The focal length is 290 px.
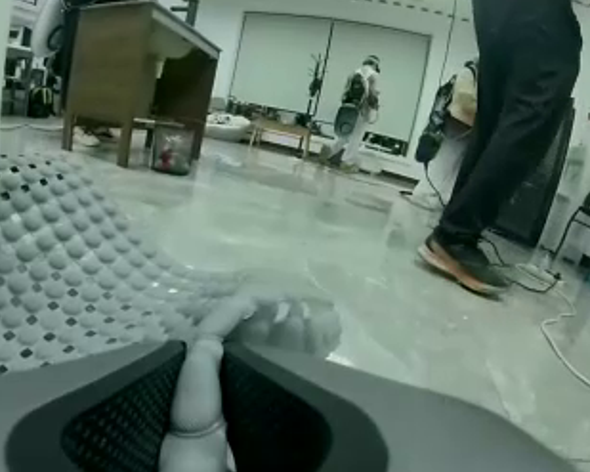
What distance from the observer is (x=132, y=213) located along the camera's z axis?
626 millimetres

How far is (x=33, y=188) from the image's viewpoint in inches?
9.26

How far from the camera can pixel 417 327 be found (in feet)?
1.707

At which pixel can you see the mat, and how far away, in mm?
[0, 270], 186 mm

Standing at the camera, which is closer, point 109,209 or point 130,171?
point 109,209

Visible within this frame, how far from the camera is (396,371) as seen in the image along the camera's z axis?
397 millimetres

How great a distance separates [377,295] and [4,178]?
2.106ft

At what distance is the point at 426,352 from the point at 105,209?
0.518m

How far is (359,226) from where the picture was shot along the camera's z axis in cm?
105.8

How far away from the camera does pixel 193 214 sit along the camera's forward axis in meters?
0.730

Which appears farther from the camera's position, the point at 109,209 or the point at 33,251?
the point at 109,209

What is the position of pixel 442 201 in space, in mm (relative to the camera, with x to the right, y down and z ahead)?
(907, -192, 1779)

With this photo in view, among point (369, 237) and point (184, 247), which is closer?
point (184, 247)

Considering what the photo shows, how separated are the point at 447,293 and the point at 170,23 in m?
1.361

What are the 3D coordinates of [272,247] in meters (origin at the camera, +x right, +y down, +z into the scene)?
(-0.052, 0.027, 0.678)

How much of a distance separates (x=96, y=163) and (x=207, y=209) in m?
0.598

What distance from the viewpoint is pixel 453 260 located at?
0.780m

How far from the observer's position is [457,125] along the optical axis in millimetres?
1747
